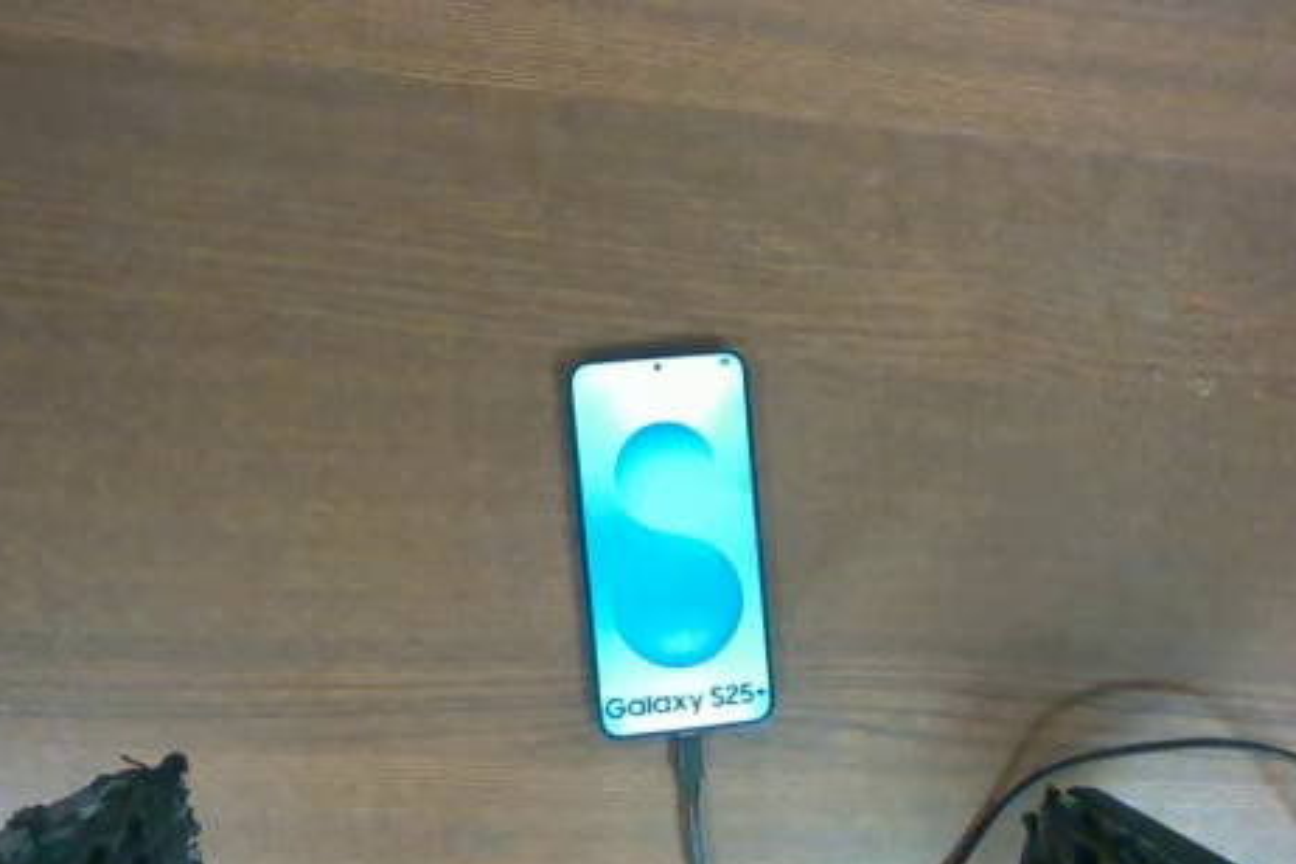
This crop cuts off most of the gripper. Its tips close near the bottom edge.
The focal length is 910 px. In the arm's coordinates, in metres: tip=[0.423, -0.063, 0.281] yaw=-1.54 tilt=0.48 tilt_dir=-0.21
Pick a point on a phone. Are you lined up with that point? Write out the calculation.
Phone: at (660, 408)
Spot straight below the gripper: (538, 592)
Offset right in the picture ≈ 0.049 m
Offset up in the picture ≈ 0.077 m
Picture right, in the arm's axes = (cos(yaw), sin(yaw)) = (cos(-1.54), sin(-1.54)) = (0.031, -1.000)
Picture up, in the arm's axes = (-sin(yaw), cos(yaw)) = (1.000, 0.031)
Move = offset right × picture right + offset up × picture up = 0.049 × (0.031, -1.000) + 0.077 × (1.000, 0.031) = (0.079, -0.047) m
Target = tip + move = (0.423, -0.063) + (0.079, -0.047) = (0.502, -0.110) m
Distance to move = √(0.079² + (-0.047)²) = 0.092 m
Lined up (within 0.02 m)? 0.092 ≥ 0.02, so no
